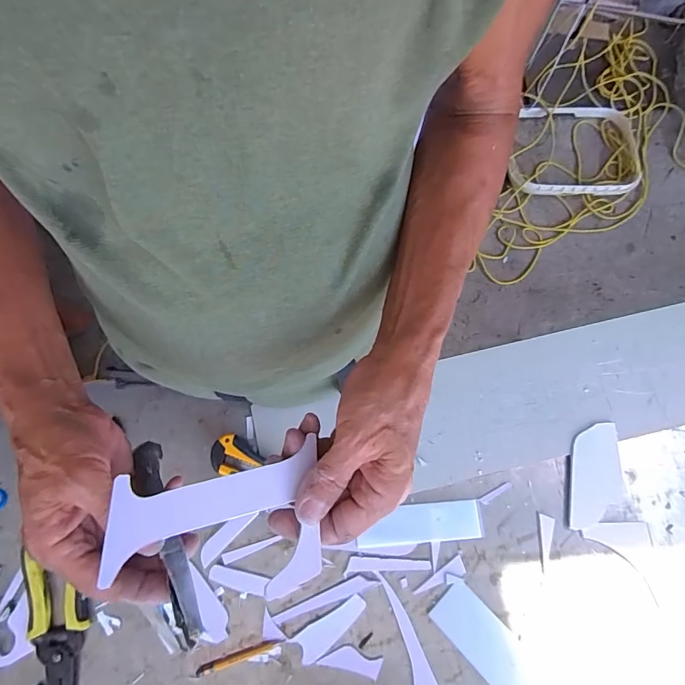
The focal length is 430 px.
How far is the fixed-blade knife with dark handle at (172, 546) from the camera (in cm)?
28.2
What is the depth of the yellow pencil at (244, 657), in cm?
43.5
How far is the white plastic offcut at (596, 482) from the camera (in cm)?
47.5
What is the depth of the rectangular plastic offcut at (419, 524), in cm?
46.5
